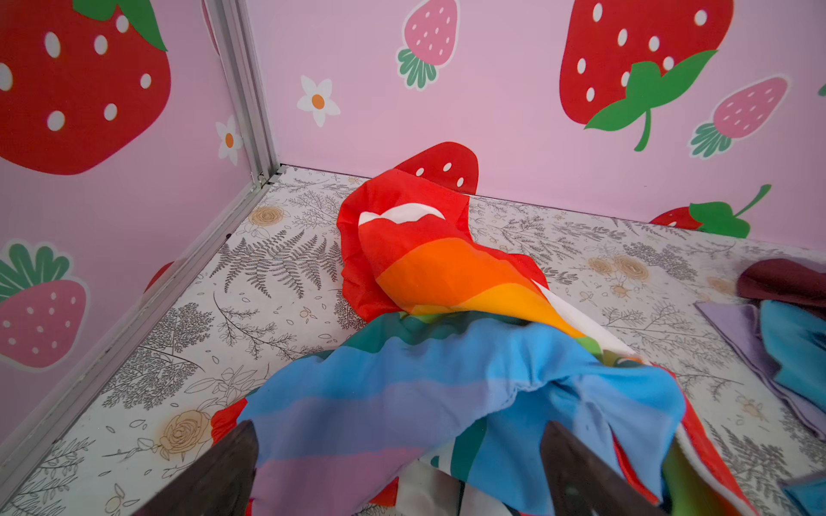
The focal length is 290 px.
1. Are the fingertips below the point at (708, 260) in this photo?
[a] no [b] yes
[b] yes
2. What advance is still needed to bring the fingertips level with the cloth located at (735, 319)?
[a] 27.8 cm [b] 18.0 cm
[b] 18.0 cm
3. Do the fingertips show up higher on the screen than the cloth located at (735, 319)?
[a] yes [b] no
[b] no
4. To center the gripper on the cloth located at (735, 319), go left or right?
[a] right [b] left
[a] right
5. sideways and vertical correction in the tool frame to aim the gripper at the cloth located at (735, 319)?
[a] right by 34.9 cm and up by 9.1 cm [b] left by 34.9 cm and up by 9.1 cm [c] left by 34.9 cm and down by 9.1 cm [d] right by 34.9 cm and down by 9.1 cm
[d] right by 34.9 cm and down by 9.1 cm
